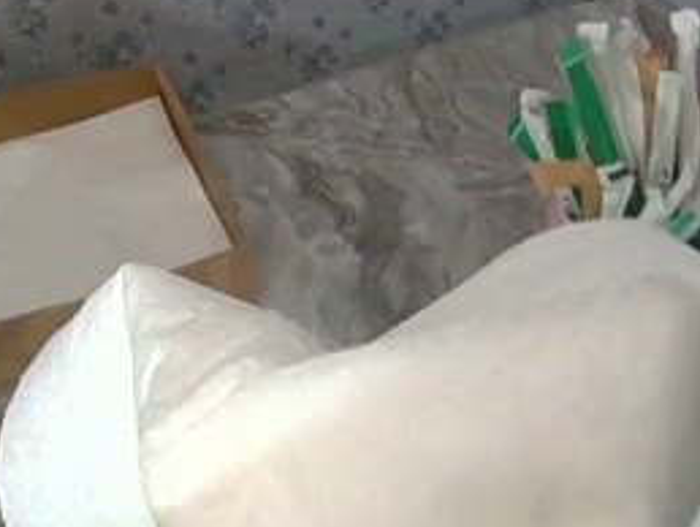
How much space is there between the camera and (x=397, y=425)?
0.182 ft

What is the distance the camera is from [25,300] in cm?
65.5

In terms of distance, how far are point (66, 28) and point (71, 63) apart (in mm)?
32

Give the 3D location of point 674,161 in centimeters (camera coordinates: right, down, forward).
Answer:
(16.0, -5.1, 52.8)

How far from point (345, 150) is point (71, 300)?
0.780 ft

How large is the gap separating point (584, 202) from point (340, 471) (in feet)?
1.43

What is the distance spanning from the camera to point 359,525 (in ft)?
0.18

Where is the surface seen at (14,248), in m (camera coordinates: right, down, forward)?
(-0.218, -0.010, 0.686)

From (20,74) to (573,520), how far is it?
794 mm

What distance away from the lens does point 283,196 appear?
74.8 cm

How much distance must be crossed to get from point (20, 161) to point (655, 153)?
17.56 inches

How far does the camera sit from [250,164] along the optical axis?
2.541 feet

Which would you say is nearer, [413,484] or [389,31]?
[413,484]

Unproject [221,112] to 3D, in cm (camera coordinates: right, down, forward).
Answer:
(-10.1, -11.8, 81.7)

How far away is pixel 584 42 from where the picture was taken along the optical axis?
0.51 m

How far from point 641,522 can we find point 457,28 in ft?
3.10

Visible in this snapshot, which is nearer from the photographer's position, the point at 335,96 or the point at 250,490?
the point at 250,490

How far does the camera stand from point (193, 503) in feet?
0.20

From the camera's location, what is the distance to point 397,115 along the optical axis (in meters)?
0.81

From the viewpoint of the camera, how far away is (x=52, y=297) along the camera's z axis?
25.79 inches
